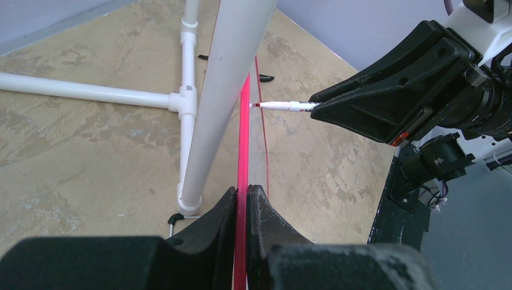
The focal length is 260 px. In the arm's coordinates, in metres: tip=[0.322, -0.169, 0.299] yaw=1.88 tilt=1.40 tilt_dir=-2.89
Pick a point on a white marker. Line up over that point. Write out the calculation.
White marker: at (294, 106)
Spot straight below the gripper: (192, 259)
Error right in the image ≈ 0.053 m
Error up in the image ≈ 0.104 m
Image right, in the arm's axes = (cos(yaw), sin(yaw)) = (cos(1.88), sin(1.88)) = (-0.304, 0.953)
Image up, in the arm's axes = (-sin(yaw), cos(yaw)) = (-0.953, -0.304)
Move = error right × image right + error up × image up = 0.053 × (-0.304, 0.953) + 0.104 × (-0.953, -0.304) = (-0.115, 0.019) m
New position = tip + move = (0.322, -0.169) + (-0.115, 0.019) = (0.207, -0.150) m
Distance to move = √((-0.115)² + 0.019²) = 0.117 m
Lined up before moving (within 0.02 m)? 0.117 ≥ 0.02, so no
